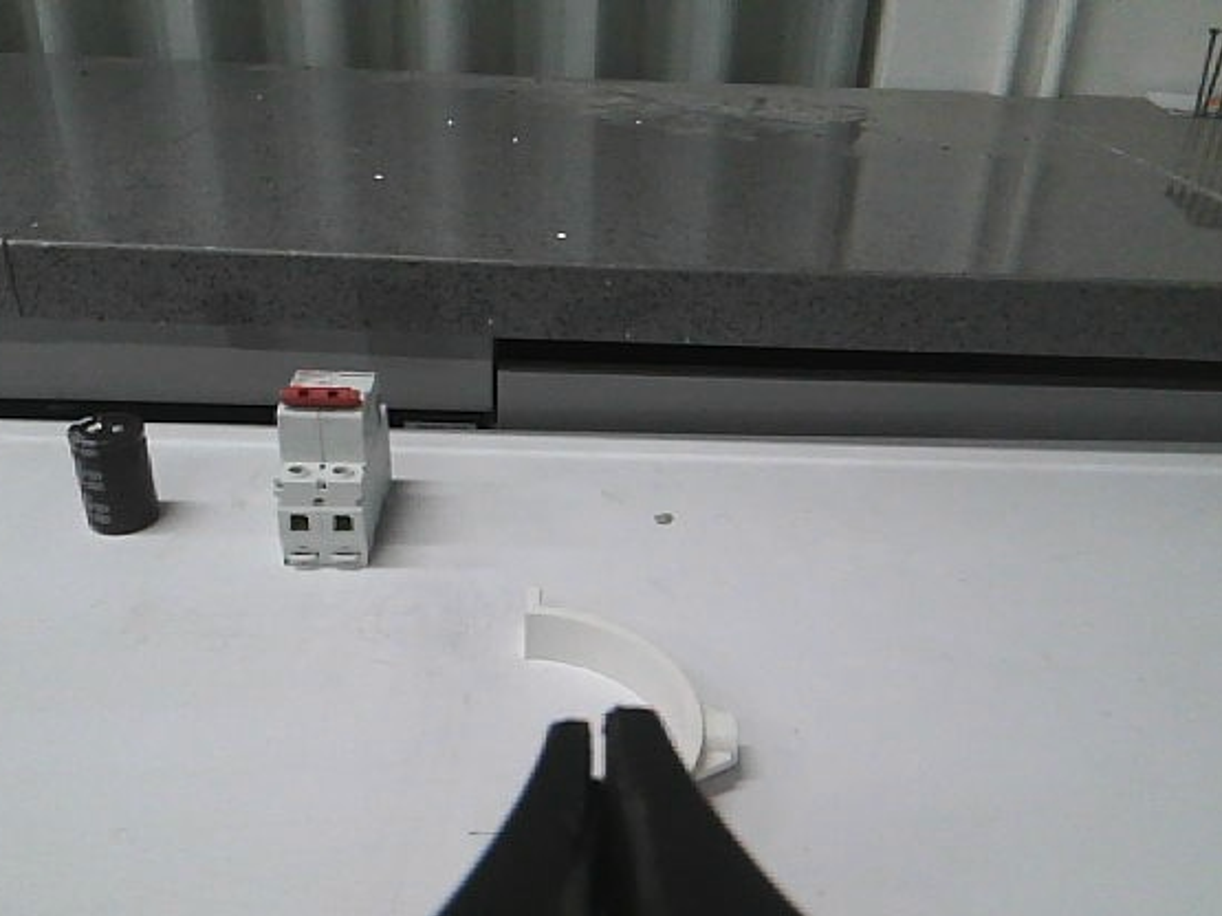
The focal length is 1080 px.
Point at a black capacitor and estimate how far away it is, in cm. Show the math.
Pixel: (119, 505)
Endpoints: (101, 415), (128, 531)
Apparent size = √((128 - 101)² + (531 - 415)²) = 119 px
Physical size ≈ 5.1 cm
Distance from the camera = focal length × physical size / apparent size = 1080 × 5.1 / 119 = 46.3 cm
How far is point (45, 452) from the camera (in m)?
0.540
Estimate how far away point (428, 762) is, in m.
0.363
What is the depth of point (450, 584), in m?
0.455
